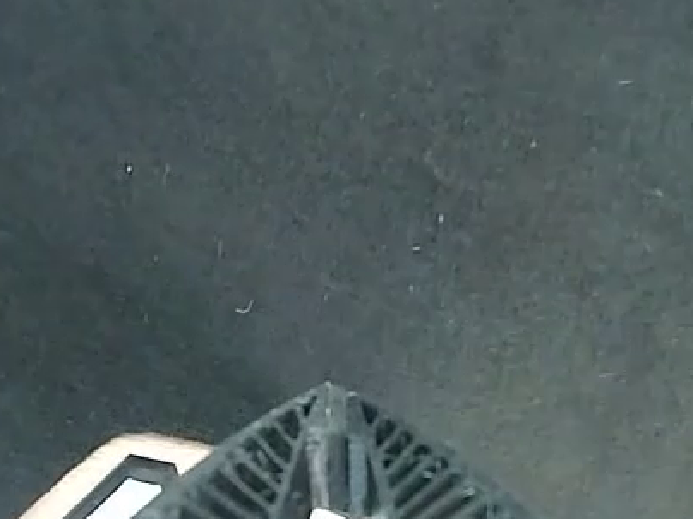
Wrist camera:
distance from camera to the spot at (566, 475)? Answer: 225 mm.
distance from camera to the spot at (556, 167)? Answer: 210 mm.
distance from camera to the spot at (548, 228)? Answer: 213 mm.
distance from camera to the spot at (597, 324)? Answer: 218 mm.
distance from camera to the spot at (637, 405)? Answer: 223 mm.
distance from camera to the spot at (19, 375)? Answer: 212 mm.
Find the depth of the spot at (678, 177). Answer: 212 mm.
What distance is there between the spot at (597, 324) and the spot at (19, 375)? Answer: 159 mm.
